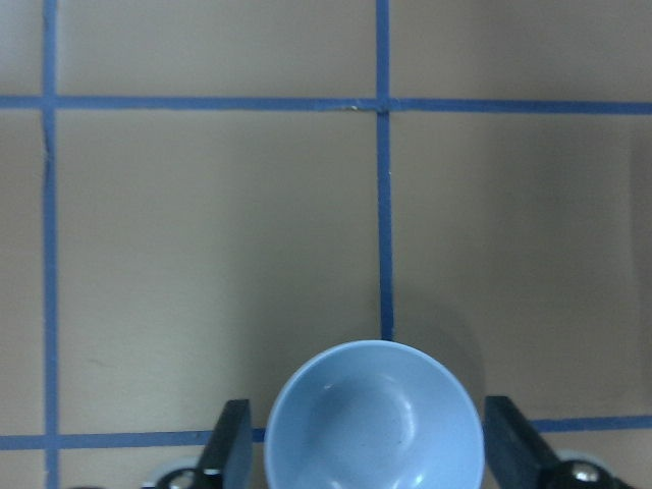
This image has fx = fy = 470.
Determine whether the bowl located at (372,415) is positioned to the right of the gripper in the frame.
Yes.

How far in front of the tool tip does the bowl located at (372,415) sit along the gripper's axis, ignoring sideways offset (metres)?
0.195

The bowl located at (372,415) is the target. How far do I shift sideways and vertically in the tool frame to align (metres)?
0.021 right, 0.094 down

